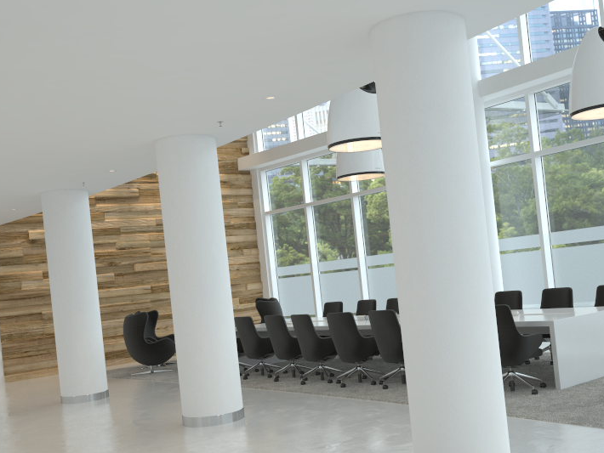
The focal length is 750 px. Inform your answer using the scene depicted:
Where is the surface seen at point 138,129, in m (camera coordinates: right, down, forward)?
(-1.63, -0.96, 7.73)

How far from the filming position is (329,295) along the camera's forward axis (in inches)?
685

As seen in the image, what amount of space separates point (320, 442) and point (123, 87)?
11.2 ft

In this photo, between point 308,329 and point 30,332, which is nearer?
point 308,329

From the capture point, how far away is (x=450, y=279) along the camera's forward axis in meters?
4.83

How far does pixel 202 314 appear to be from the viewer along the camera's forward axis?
804cm

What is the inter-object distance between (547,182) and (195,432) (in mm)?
7817

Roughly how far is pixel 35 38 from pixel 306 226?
13.0 m

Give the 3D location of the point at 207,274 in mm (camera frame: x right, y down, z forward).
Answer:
(-994, 519, 8087)

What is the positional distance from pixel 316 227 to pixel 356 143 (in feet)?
26.8

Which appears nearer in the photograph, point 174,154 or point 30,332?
point 174,154

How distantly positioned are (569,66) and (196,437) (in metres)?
8.12

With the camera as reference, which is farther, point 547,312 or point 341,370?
point 341,370

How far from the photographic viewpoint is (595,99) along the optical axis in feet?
28.7

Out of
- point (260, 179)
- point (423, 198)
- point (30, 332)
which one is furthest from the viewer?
point (260, 179)

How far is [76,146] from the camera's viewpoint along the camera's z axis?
8.29 m

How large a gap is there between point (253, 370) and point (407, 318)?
690 cm

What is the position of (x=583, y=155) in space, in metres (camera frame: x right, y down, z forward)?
(4.59, -1.16, 12.11)

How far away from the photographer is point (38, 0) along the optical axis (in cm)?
429

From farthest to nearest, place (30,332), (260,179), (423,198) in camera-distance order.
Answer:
1. (260,179)
2. (30,332)
3. (423,198)

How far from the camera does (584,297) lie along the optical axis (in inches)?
479

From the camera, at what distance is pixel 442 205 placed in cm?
487

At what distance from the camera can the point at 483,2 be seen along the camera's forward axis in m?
4.88
